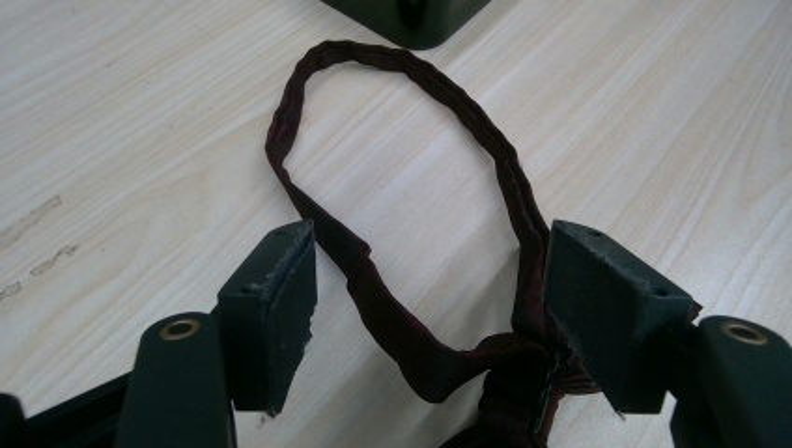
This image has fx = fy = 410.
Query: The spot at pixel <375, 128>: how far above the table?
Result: 0 inches
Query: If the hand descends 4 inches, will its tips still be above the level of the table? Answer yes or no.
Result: no
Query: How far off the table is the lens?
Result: 6 inches
